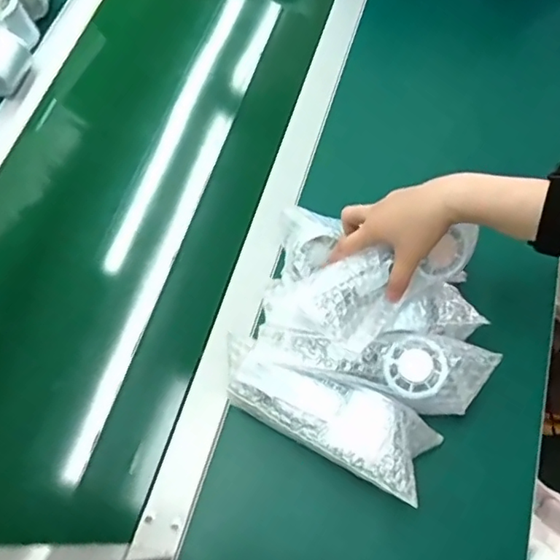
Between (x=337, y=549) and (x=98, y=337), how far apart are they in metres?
0.667

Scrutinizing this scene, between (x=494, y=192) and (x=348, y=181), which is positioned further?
(x=348, y=181)

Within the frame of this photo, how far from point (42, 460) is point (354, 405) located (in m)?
0.595

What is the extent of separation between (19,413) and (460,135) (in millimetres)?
935

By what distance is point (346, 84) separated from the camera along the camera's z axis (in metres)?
1.083

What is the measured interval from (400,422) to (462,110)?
0.792m

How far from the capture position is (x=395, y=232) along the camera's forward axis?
0.481 meters

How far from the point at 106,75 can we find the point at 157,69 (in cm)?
9.9

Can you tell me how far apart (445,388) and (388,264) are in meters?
0.120

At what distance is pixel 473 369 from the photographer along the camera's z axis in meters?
0.488

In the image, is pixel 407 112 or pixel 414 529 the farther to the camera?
pixel 407 112

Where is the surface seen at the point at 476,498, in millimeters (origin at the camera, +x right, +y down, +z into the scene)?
(194, 215, 545)

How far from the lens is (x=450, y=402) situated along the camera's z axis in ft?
1.621

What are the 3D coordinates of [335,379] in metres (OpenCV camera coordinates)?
(0.051, 0.088, 0.501)

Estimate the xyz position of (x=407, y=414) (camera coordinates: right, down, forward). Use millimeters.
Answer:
(114, 119, 496)

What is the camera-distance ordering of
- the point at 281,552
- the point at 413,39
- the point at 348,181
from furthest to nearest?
the point at 348,181, the point at 413,39, the point at 281,552

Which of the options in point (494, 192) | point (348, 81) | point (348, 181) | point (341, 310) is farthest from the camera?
point (348, 181)

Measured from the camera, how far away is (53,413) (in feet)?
3.049

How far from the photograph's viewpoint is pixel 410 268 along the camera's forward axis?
0.481 metres

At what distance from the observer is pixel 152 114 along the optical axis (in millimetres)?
1236

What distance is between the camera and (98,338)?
3.513 ft

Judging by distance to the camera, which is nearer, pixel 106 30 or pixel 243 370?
pixel 243 370

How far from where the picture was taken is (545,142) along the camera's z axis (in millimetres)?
1123
